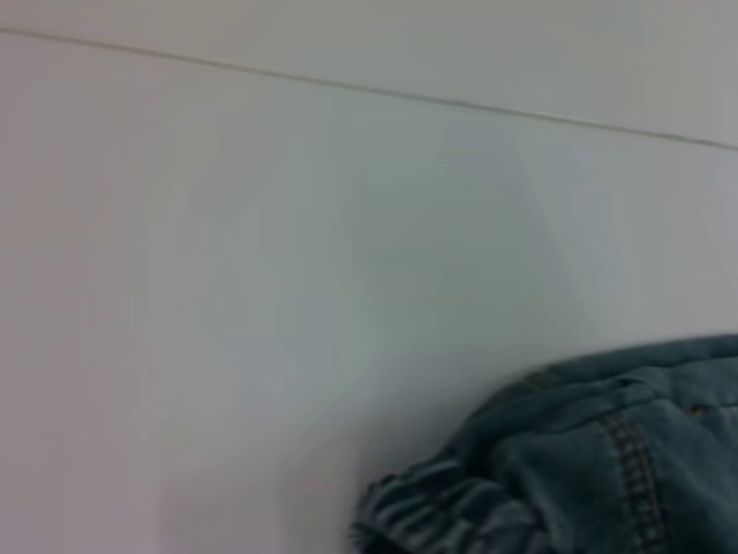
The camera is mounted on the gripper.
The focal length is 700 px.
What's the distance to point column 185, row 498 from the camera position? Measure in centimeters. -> Somewhere near 21.9 centimeters.
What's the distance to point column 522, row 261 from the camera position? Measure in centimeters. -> Somewhere near 32.5 centimeters.
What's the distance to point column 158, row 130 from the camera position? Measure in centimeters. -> Somewhere near 29.3 centimeters.
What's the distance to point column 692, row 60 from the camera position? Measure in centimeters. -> Somewhere near 48.9 centimeters.
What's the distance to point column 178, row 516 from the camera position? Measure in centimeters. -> Somewhere near 21.5 centimeters.
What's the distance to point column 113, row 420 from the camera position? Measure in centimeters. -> Somewhere near 22.3 centimeters.
